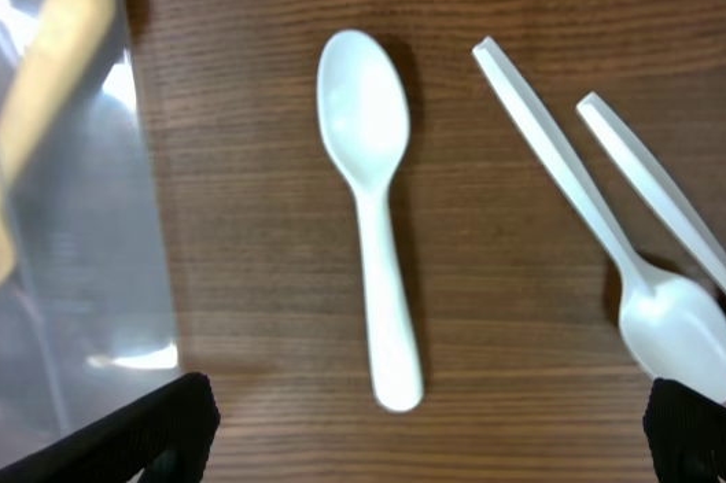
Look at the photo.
the pale yellow utensil forward separation from the gripper tips along the gripper's pointing direction (millimeters) = 101
lateral gap from the gripper to the pale yellow utensil (millimeters; use signs: + is right) = -123
camera depth of the white spoon at column 675, row 331 (millimeters) = 175
the white spoon at column 675, row 331 left-right offset relative to the gripper (millimeters; positive means right) = 97
up/down move to align with the pale yellow utensil (tool frame) (millimeters; count up as positive) = 78
